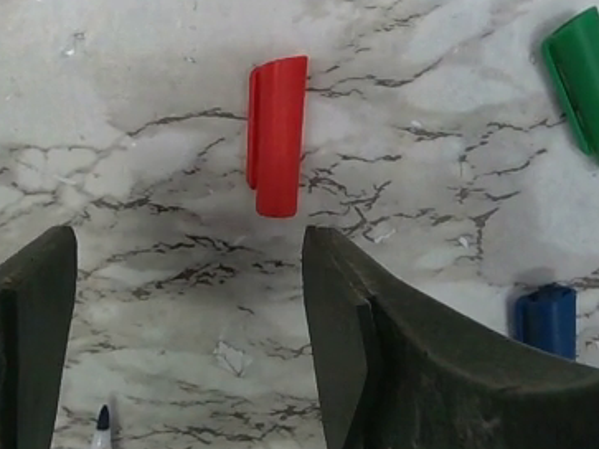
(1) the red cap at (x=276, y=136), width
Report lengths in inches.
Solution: Approximately 0.6 in.
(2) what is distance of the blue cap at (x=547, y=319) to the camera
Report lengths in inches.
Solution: Approximately 6.6 in.
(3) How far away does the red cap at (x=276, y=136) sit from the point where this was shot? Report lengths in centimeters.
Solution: Approximately 16.6 cm.
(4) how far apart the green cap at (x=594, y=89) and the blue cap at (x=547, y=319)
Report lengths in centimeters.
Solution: Approximately 6.0 cm.
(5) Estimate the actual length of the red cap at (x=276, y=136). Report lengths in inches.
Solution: Approximately 1.6 in.
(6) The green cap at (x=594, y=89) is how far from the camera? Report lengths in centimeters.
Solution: Approximately 15.9 cm.
